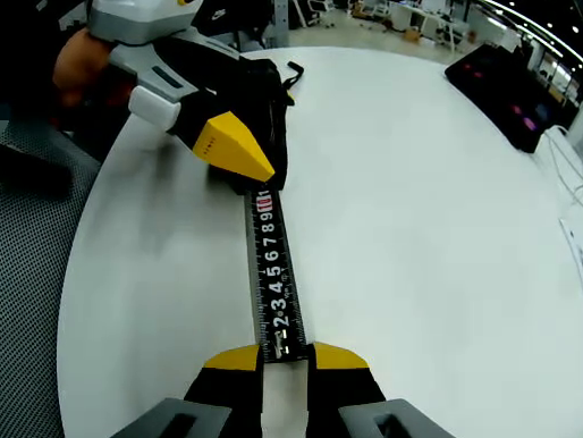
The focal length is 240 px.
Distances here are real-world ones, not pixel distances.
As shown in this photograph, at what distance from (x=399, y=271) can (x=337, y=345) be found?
6.2cm

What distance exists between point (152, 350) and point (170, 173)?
0.521 feet

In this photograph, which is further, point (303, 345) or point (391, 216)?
point (391, 216)

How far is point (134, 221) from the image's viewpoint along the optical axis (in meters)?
0.18

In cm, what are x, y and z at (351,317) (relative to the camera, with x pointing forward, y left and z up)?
(13.0, -3.5, -5.7)

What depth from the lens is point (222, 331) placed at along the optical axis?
12.9 centimetres

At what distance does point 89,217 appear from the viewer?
0.19 metres

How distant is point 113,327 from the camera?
0.415 feet

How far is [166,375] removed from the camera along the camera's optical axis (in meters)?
0.11

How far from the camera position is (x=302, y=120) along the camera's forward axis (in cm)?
23.6

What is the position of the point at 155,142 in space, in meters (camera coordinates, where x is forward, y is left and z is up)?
(0.240, 0.158, 0.091)

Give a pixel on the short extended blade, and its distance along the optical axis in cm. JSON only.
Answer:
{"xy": [271, 266], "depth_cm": 12.8}

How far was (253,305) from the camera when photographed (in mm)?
140

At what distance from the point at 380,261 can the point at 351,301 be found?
34 millimetres

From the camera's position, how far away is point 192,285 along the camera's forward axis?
14.6cm

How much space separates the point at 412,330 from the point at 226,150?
159 mm

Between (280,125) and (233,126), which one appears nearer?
(233,126)

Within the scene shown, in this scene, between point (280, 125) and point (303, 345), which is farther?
point (280, 125)
